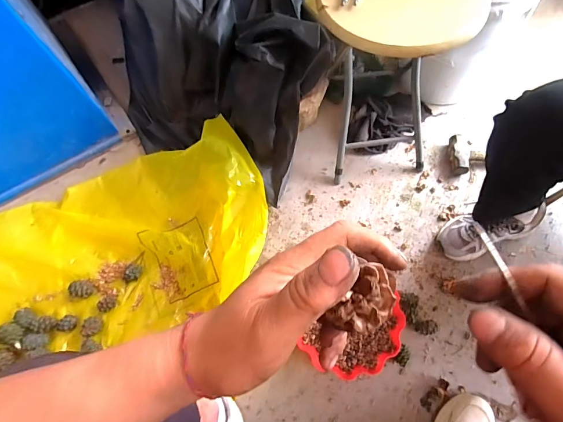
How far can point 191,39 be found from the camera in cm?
93.0

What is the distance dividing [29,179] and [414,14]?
102.7 cm

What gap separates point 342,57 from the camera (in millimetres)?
714

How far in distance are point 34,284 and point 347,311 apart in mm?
910

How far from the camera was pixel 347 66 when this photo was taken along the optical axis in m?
0.738

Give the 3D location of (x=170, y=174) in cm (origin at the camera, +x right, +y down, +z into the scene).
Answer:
(-28.4, -9.5, 91.6)

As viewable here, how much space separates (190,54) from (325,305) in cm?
94.9

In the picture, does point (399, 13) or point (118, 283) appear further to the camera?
point (118, 283)

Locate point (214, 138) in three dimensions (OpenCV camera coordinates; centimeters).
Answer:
(-16.4, -18.3, 87.4)

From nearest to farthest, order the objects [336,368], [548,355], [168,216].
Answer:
[548,355] → [336,368] → [168,216]

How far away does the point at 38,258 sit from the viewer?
0.856 m

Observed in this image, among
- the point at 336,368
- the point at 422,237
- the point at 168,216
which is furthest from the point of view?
the point at 168,216

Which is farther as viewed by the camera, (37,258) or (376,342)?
(37,258)

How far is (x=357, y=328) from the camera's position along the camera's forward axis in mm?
184

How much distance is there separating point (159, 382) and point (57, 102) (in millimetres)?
897

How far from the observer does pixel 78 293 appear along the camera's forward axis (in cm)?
80.7

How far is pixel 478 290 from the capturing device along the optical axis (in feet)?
0.554

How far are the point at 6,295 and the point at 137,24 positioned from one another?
2.404ft

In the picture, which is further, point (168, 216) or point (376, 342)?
point (168, 216)

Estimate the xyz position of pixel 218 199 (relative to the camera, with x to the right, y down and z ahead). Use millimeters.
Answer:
(-149, -27, 847)

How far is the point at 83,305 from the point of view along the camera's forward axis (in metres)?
0.809

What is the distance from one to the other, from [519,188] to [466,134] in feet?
1.437

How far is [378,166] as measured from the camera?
0.906 metres
